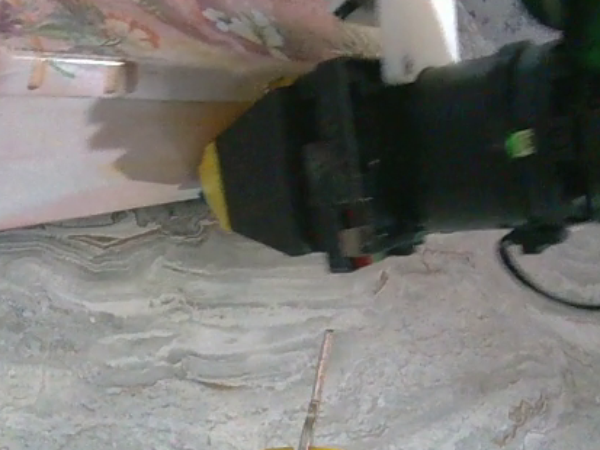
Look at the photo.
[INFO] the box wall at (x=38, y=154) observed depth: 18.7 cm
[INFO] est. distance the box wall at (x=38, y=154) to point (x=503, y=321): 32.4 cm
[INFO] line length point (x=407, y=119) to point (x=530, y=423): 25.4 cm
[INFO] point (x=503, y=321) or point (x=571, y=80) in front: point (x=571, y=80)
